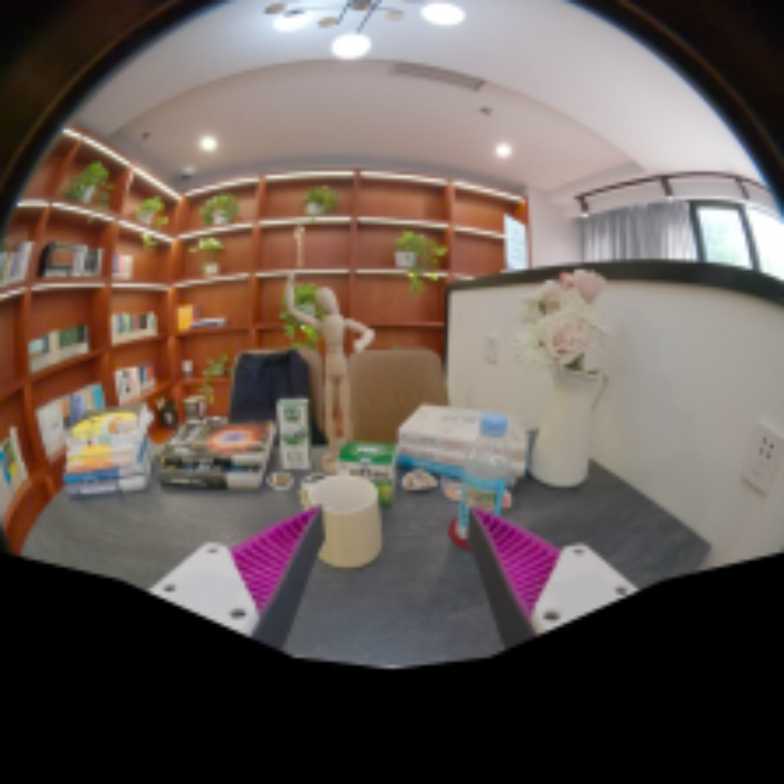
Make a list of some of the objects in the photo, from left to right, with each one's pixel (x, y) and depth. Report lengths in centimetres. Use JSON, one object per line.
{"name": "book", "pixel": [187, 313], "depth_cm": 210.2}
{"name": "green potted plant", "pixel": [208, 246], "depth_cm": 190.8}
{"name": "green potted plant", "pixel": [215, 369], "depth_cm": 229.9}
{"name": "green potted plant", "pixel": [222, 208], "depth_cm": 183.8}
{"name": "white green carton", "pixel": [292, 414], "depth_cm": 51.5}
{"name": "green potted plant", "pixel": [299, 334], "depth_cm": 229.4}
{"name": "beige chair", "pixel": [313, 358], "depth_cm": 116.1}
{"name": "green potted plant", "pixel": [320, 201], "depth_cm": 201.8}
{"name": "wooden mannequin figure", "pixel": [330, 327], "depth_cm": 48.5}
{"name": "green box", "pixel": [365, 460], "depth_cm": 44.2}
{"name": "beige chair", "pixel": [386, 386], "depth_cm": 116.5}
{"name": "white vase", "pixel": [404, 260], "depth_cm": 219.7}
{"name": "green potted plant", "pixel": [418, 253], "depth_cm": 219.1}
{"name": "clear plastic water bottle", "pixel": [488, 470], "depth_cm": 32.1}
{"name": "white vase", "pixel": [561, 446], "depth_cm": 46.5}

